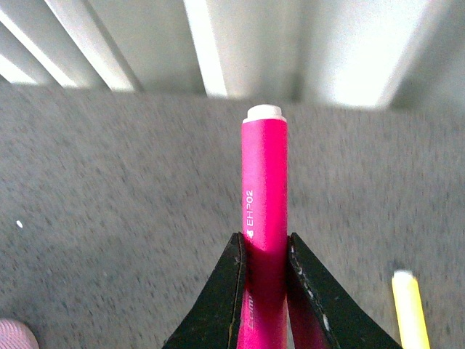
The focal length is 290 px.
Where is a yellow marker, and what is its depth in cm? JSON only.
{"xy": [410, 318], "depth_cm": 18.4}
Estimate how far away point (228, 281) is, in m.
0.074
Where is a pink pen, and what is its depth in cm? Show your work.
Pixel: (262, 331)
Edges: (243, 226), (286, 226)
Size in pixels = 286 - 243 = 43 px
True size ≈ 1.4 cm
Distance = focal length × true size / size in pixels = 290 × 1.4 / 43 = 9.4 cm
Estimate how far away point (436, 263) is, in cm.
20.1
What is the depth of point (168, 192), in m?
0.253
